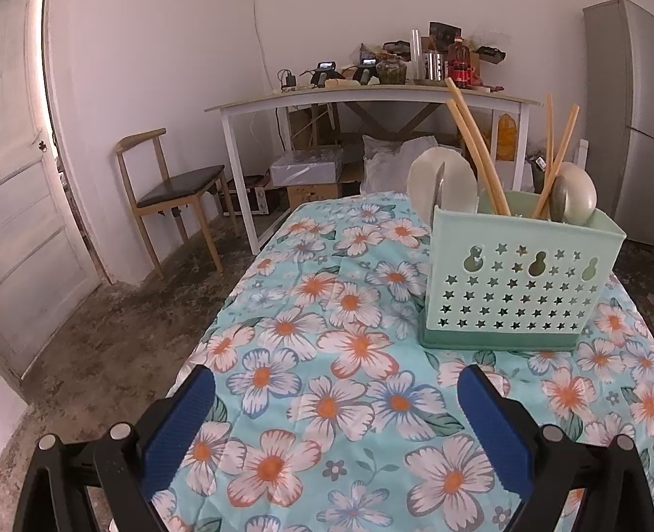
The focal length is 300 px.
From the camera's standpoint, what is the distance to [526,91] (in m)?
1.48

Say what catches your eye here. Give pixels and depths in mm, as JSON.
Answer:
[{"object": "cluttered white-legged side table", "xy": [372, 94], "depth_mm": 857}]

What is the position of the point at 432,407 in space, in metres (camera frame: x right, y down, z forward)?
(0.084, 0.112, 0.211)

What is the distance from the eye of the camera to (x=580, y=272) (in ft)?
0.62

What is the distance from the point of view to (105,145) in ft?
3.41

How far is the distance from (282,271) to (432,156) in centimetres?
24.0

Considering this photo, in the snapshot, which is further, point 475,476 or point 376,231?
point 376,231

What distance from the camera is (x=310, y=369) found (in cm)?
25.5

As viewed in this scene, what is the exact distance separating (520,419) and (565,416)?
200 millimetres

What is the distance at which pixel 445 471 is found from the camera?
16.4 centimetres

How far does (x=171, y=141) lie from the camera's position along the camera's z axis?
142.2 centimetres

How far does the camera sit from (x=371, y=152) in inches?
56.95

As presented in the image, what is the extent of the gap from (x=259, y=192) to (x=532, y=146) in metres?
1.89

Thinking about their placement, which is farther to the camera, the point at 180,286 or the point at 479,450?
the point at 180,286

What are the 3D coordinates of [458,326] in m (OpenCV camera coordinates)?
(0.122, 0.055, 0.256)

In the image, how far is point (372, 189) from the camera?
135.4 centimetres

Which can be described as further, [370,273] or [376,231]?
[376,231]

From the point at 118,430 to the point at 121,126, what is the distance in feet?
5.19
